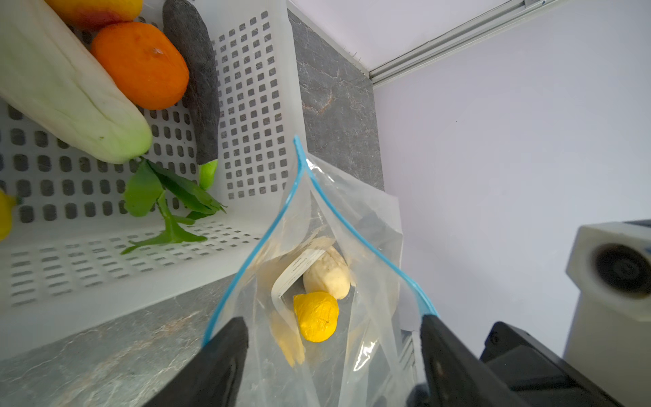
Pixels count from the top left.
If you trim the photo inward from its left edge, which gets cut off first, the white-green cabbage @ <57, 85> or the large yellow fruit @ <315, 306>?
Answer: The white-green cabbage
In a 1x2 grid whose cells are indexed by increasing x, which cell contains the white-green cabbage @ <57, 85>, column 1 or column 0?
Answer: Column 0
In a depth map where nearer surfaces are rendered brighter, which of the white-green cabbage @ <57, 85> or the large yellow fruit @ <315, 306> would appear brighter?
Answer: The white-green cabbage
